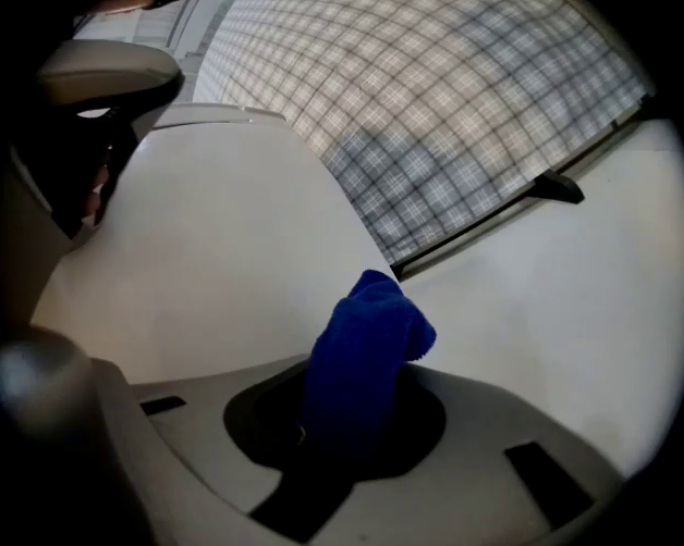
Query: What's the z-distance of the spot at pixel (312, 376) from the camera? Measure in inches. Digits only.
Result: 2.7
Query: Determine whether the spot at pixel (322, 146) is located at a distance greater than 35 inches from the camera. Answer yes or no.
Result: No
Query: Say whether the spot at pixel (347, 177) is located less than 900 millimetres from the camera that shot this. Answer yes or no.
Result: Yes
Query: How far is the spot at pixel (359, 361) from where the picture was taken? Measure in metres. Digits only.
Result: 0.067
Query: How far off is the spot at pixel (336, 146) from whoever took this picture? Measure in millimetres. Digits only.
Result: 378
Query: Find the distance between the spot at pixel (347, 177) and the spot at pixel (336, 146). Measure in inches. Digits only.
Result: 3.7
